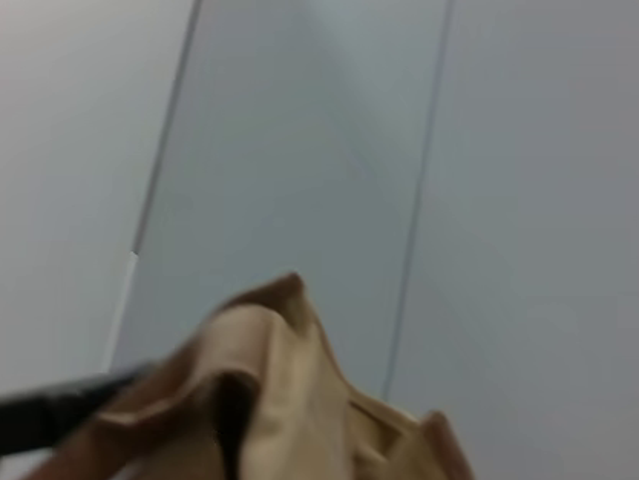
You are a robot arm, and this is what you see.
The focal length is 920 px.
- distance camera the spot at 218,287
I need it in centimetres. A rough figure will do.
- 99 centimetres
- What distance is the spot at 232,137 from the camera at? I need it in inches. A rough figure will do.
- 41 inches
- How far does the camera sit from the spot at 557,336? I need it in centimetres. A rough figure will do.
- 72 centimetres
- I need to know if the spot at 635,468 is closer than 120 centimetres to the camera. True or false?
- True
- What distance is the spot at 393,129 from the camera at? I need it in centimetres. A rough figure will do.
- 90 centimetres
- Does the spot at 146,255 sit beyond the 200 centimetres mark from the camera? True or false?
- False
